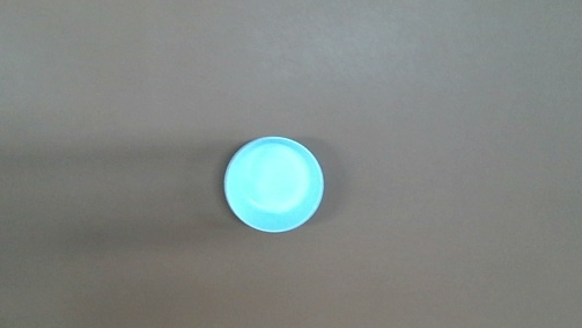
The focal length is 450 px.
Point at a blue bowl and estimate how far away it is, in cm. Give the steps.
Position in the image: (273, 182)
Edge pixels: (225, 184), (323, 184)
Span in pixels = 323 - 225 = 98 px
Actual span ≈ 12.5 cm
Distance = focal length × actual span / span in pixels = 450 × 12.5 / 98 = 57.4 cm
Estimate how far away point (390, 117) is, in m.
0.57
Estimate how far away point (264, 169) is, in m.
0.58
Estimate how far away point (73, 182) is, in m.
0.60
